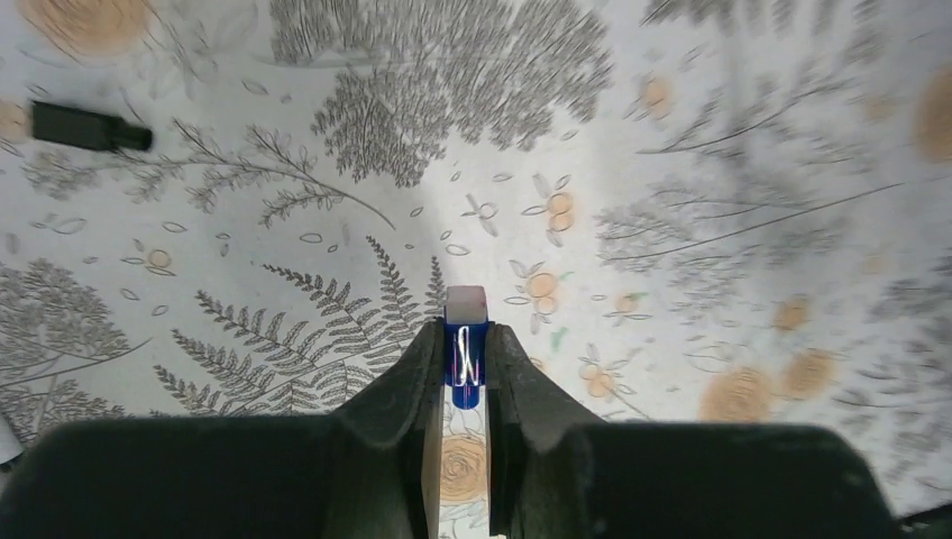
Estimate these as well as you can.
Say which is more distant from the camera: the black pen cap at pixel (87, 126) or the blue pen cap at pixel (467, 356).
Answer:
The black pen cap
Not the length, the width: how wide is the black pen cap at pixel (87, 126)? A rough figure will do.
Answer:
12 mm
